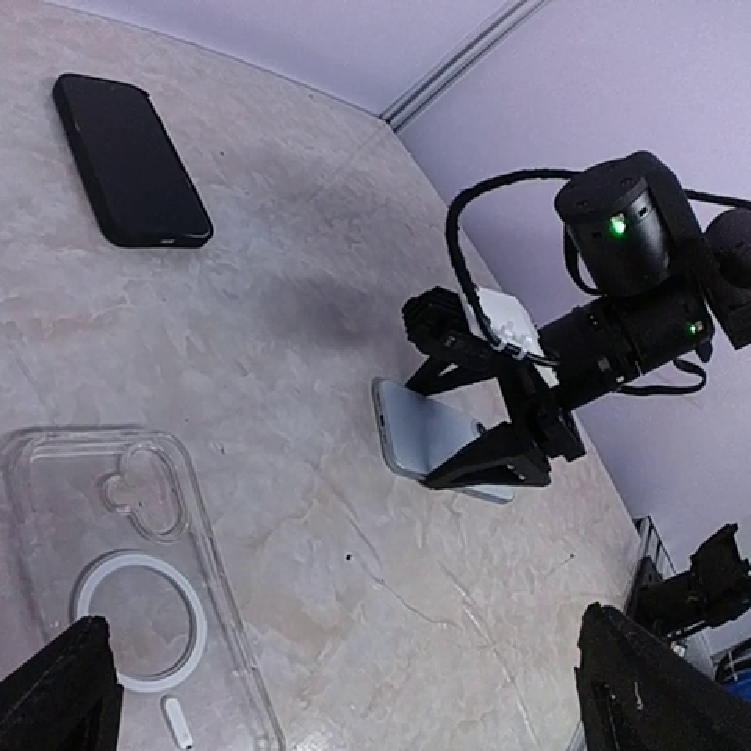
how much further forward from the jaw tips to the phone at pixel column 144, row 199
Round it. 0.25 meters.
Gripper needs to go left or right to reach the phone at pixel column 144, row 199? Left.
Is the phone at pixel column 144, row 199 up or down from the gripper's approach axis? Up.
